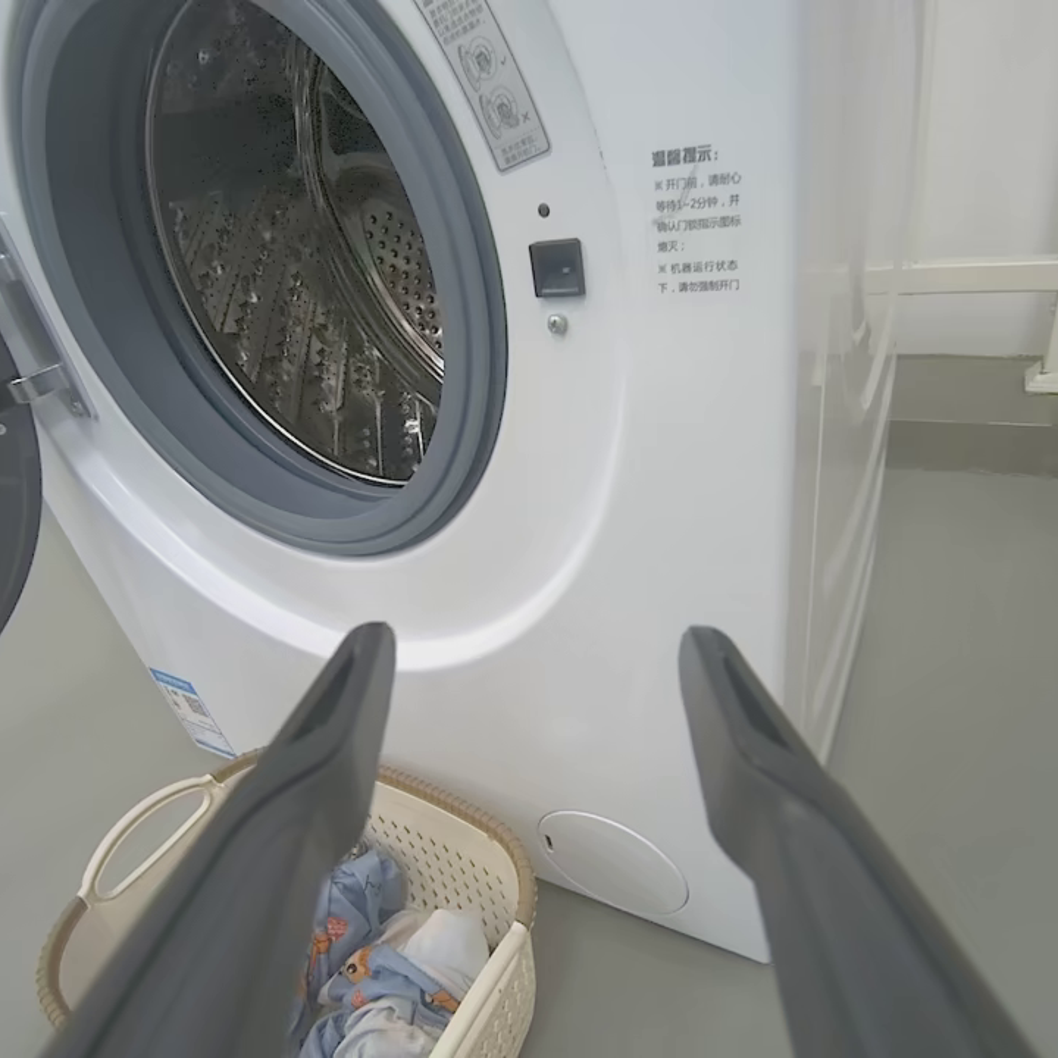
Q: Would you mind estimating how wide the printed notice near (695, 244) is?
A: approx. 3.0 cm
